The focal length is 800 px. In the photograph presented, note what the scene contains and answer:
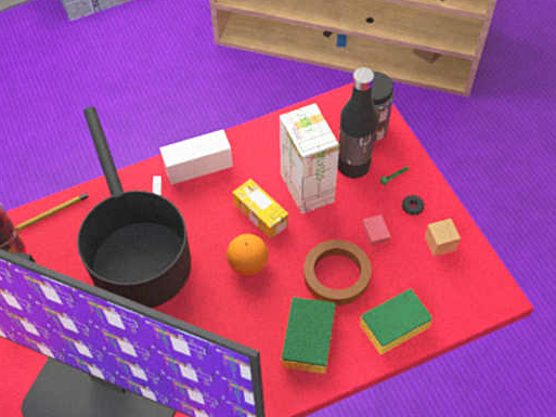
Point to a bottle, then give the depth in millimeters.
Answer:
(358, 128), 1288 millimeters

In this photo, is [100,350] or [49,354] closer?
[100,350]

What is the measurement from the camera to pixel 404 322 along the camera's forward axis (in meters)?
1.219

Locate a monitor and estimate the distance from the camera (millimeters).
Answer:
[80,341], 1012 millimeters

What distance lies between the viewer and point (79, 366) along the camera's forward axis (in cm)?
111.9

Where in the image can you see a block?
[376, 230]

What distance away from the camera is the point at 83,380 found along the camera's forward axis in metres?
1.202

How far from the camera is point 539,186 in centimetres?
231.3

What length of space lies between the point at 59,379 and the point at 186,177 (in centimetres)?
40.9

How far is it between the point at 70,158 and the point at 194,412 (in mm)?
1481

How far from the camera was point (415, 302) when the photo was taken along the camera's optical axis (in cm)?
123.7

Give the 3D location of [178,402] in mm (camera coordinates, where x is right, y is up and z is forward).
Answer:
(-133, -258, 1060)

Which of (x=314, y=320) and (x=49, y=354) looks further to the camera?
(x=314, y=320)

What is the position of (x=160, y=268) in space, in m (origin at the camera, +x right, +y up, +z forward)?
(-0.192, -0.098, 1.311)

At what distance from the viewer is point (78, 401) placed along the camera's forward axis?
118.5cm

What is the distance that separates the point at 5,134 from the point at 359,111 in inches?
59.77

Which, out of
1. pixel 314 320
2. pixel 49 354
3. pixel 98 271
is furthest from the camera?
pixel 98 271

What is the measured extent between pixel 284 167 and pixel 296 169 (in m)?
0.077

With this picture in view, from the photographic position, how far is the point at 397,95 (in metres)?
2.502

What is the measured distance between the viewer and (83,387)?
1.197 m
